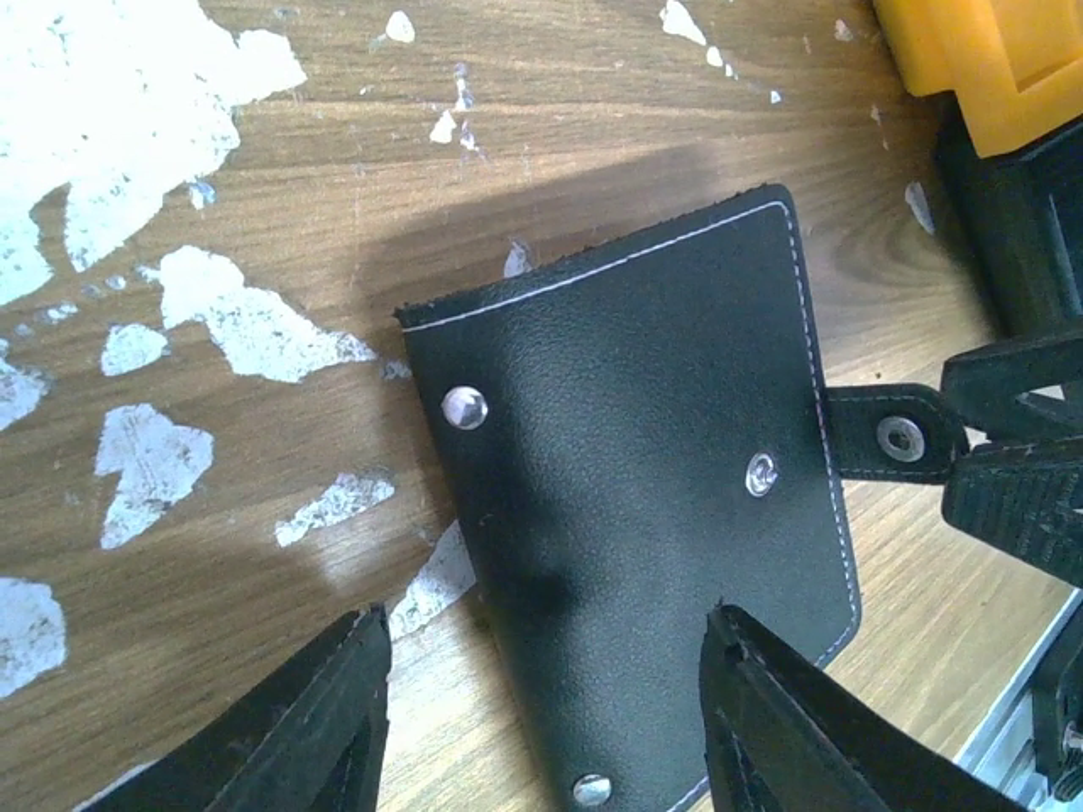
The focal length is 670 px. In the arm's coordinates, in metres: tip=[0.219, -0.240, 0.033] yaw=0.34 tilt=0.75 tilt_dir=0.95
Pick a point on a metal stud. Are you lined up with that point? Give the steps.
Metal stud: pixel (464, 406)
Where the gripper would land if lowered straight down: (471, 614)
Gap right in the image ≈ -0.005 m
Gap up in the image ≈ 0.035 m
Image right, in the arm's axes = (cos(yaw), sin(yaw)) = (cos(0.34), sin(0.34)) = (0.943, 0.333)
Image up, in the arm's axes = (-sin(yaw), cos(yaw)) = (-0.333, 0.943)
Move = gap right × image right + gap up × image up = -0.005 × (0.943, 0.333) + 0.035 × (-0.333, 0.943) = (-0.016, 0.031) m
New position = tip + move = (0.219, -0.240) + (-0.016, 0.031) = (0.203, -0.209) m
Distance to move = √((-0.016)² + 0.031²) = 0.035 m
Lined up (within 0.02 m)? 0.035 ≥ 0.02, so no
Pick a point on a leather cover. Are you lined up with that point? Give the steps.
Leather cover: pixel (645, 362)
Where the gripper would land if lowered straight down: (471, 614)
Gap right in the image ≈ 0.026 m
Gap up in the image ≈ 0.042 m
Image right, in the arm's axes = (cos(yaw), sin(yaw)) = (cos(0.34), sin(0.34)) = (0.943, 0.333)
Image up, in the arm's axes = (-sin(yaw), cos(yaw)) = (-0.333, 0.943)
Move = gap right × image right + gap up × image up = 0.026 × (0.943, 0.333) + 0.042 × (-0.333, 0.943) = (0.011, 0.048) m
New position = tip + move = (0.219, -0.240) + (0.011, 0.048) = (0.230, -0.192) m
Distance to move = √(0.011² + 0.048²) = 0.049 m
Lined up (within 0.02 m)? 0.049 ≥ 0.02, so no
